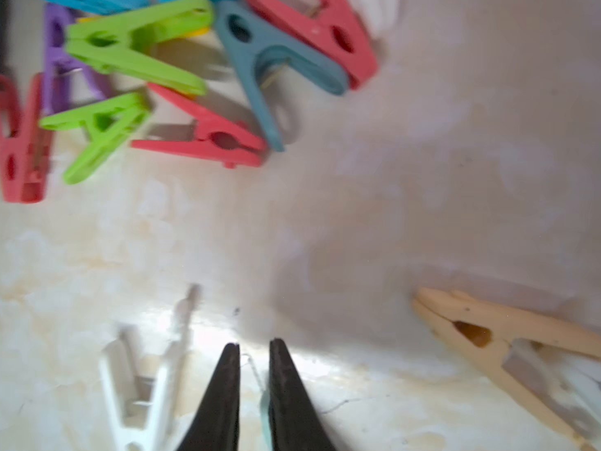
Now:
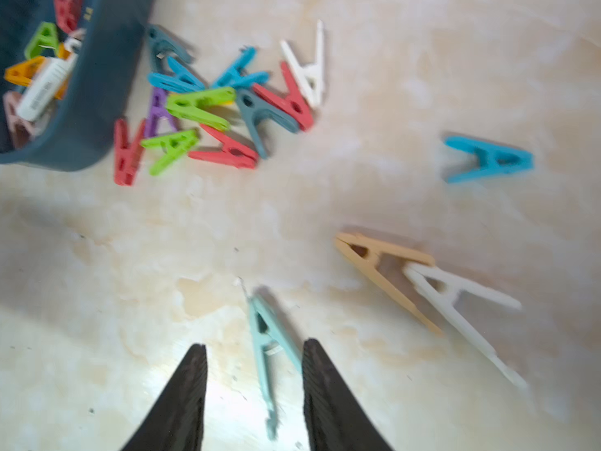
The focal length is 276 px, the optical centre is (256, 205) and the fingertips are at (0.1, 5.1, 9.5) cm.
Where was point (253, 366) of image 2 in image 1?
out of view
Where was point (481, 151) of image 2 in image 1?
out of view
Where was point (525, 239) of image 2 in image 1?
out of view
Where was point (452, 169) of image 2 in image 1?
out of view
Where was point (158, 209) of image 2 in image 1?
[95, 241]
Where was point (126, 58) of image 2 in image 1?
out of view
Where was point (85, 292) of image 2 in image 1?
[2, 372]
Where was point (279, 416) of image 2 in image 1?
out of view
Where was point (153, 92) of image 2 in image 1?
[47, 15]
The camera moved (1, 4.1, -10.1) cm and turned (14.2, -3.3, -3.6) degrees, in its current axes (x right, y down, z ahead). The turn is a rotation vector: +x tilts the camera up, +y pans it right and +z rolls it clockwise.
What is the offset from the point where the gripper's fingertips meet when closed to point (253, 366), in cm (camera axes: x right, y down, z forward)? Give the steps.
In image 1: out of view, so can't triangulate
Estimated depth ~ 19.3 cm
Right of the camera ~ -0.2 cm
Down from the camera ~ 10.6 cm
From the fingertips = (right, down, depth) - fingertips = (-0.2, 10.6, 19.3) - (0.1, 5.1, 9.5) = (-0.3, 5.5, 9.8) cm
Between the fingers? no
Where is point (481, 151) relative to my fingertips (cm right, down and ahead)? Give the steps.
In image 1: out of view, so can't triangulate
Estimated depth ~ 18.2 cm
Right of the camera ~ 14.9 cm
Down from the camera ~ -3.3 cm
From the fingertips = (right, down, depth) - fingertips = (14.9, -3.3, 18.2) - (0.1, 5.1, 9.5) = (14.8, -8.4, 8.7) cm
Between the fingers? no
